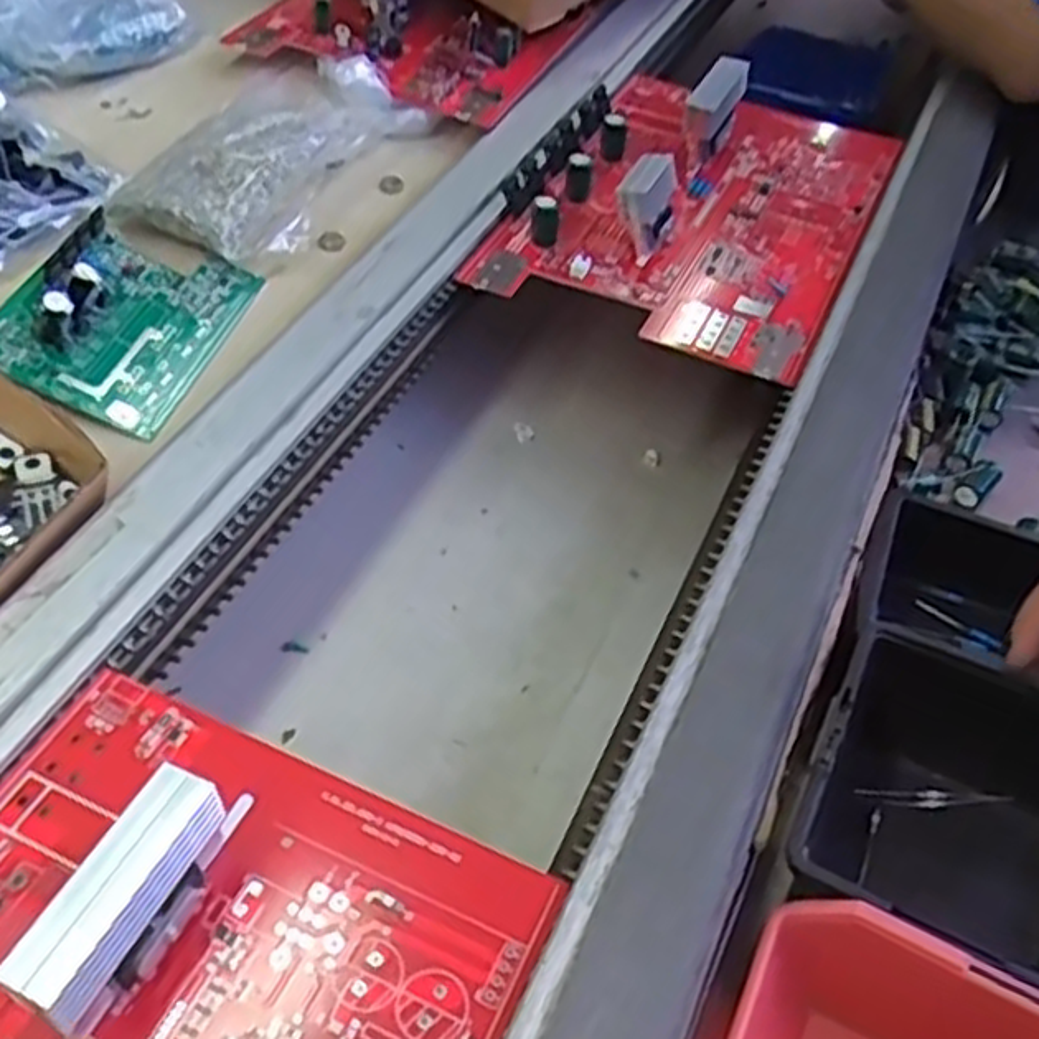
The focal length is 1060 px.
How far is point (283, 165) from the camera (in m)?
0.62
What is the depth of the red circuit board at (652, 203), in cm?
64.2
